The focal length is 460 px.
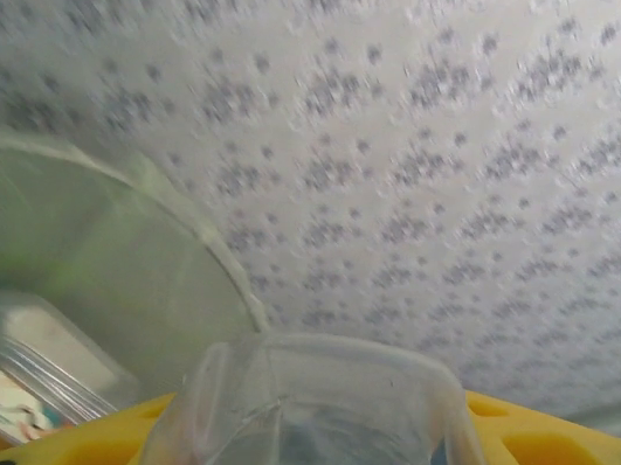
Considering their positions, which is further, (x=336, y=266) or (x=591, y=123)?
(x=336, y=266)

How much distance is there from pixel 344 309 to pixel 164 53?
0.39 m

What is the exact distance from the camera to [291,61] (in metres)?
0.36

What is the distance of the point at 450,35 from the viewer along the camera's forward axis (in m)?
0.34

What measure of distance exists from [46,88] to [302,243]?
28.4cm

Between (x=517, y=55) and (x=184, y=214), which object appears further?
(x=517, y=55)

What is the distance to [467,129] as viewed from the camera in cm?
40.3

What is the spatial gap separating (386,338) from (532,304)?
0.20m

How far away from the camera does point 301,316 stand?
63.1 cm

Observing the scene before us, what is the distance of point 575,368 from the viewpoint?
0.74 m

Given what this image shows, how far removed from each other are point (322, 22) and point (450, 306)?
16.30 inches

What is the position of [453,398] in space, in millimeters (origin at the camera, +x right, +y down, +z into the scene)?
(26, 30, 81)

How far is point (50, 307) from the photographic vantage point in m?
0.28

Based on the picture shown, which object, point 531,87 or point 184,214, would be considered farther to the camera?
point 531,87

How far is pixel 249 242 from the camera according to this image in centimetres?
51.7

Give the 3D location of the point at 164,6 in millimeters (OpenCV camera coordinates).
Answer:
(-104, -162, 329)

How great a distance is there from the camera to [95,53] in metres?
0.35

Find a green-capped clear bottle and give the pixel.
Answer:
(14,353)
